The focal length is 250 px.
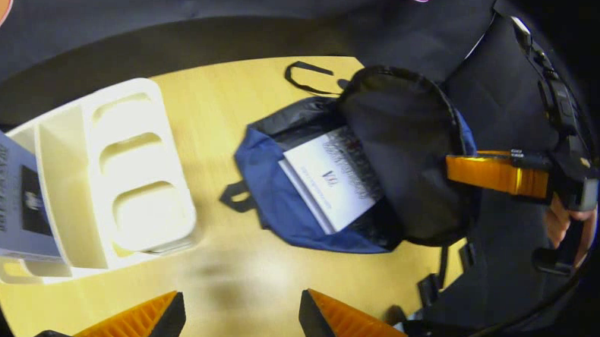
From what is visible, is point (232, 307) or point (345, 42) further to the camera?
point (345, 42)

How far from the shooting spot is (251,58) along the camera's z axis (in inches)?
21.95

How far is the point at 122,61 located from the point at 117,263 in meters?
0.463

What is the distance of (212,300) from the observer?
288mm

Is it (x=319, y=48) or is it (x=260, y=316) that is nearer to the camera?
(x=260, y=316)

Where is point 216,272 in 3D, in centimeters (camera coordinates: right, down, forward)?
(-11.8, 17.3, 31.2)

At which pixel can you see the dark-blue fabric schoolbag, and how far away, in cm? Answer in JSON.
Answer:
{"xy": [288, 203], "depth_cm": 38.7}

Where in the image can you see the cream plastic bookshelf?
(121, 171)

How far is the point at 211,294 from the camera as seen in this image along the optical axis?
29.2 cm

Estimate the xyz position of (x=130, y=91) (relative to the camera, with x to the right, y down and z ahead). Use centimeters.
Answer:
(-18.8, -11.1, 22.0)

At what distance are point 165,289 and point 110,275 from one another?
9.4 cm

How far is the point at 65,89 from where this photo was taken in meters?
0.323

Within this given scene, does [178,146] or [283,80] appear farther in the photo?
[283,80]

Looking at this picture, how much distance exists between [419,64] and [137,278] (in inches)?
35.43

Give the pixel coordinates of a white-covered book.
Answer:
(330, 180)

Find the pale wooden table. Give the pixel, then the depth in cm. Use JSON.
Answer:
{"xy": [235, 278], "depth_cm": 31.7}

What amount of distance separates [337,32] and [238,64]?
272 millimetres

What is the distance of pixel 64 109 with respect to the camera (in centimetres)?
18.3

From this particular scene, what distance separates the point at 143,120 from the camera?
235mm

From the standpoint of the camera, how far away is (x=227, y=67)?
523mm

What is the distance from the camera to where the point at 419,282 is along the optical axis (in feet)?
1.387
